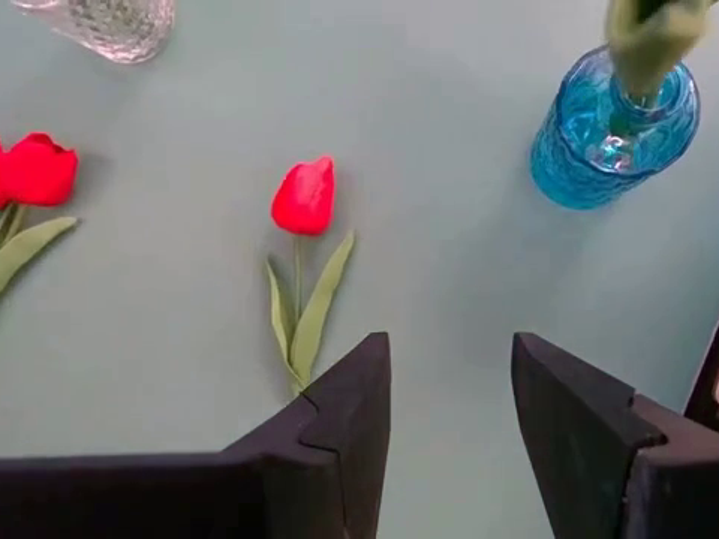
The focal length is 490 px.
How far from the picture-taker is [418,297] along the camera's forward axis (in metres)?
0.294

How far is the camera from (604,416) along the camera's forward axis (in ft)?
0.211

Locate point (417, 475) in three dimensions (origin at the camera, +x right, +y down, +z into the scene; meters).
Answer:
(0.035, 0.122, 0.287)

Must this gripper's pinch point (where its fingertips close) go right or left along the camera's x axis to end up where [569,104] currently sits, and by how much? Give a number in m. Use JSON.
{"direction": "right", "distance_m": 0.069}

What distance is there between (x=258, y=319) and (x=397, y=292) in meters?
0.090

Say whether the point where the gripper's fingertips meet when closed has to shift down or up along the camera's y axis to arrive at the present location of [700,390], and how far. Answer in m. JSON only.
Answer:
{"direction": "down", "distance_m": 0.049}

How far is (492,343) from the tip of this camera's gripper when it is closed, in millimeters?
186

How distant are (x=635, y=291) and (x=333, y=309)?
0.180 meters

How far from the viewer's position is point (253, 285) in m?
0.317

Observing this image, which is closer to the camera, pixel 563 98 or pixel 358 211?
pixel 563 98

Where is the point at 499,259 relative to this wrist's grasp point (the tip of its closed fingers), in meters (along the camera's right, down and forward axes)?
(0.061, -0.024, 0.178)

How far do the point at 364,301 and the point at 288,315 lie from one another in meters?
0.049

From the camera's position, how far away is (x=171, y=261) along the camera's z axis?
1.084ft

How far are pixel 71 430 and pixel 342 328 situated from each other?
0.629 feet

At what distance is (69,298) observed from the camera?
34.4 centimetres

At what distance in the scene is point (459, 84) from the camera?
298 mm

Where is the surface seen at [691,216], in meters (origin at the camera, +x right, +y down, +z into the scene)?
(0.193, -0.031, 0.262)

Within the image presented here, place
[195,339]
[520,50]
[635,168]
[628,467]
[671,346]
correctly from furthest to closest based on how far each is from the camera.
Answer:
1. [195,339]
2. [520,50]
3. [671,346]
4. [635,168]
5. [628,467]

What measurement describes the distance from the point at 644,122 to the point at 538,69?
118mm

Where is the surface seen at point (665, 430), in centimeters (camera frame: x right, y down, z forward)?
(4.1, 2.1, 6.0)

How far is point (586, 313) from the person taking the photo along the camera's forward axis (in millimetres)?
272

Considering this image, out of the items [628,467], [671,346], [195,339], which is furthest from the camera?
[195,339]

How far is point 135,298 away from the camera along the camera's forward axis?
0.334m

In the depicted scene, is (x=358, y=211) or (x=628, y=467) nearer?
(x=628, y=467)

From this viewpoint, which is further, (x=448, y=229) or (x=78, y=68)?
(x=78, y=68)

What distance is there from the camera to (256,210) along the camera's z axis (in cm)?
32.0

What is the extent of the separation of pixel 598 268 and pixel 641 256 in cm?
2.6
